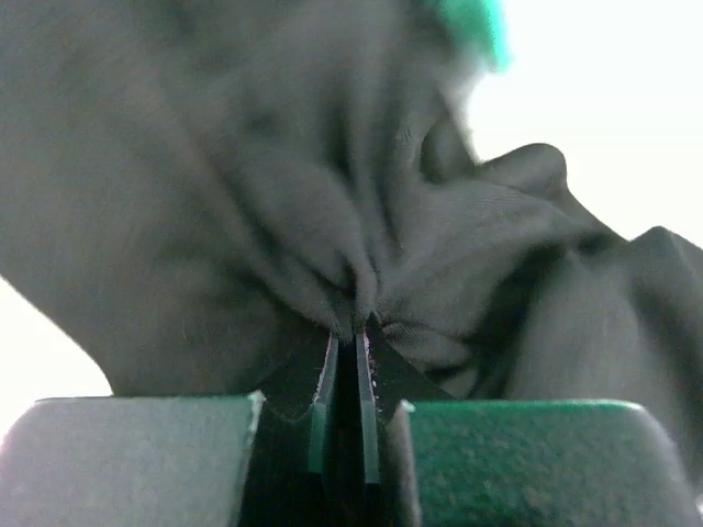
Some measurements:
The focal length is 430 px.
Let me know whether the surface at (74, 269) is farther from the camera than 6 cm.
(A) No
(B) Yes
B
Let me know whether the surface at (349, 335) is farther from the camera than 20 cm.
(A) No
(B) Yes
A
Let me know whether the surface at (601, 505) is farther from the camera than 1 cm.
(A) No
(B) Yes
B
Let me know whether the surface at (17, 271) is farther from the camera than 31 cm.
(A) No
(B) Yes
A
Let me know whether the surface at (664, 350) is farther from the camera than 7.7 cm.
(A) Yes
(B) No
A
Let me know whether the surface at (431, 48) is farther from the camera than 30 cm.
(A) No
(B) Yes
A
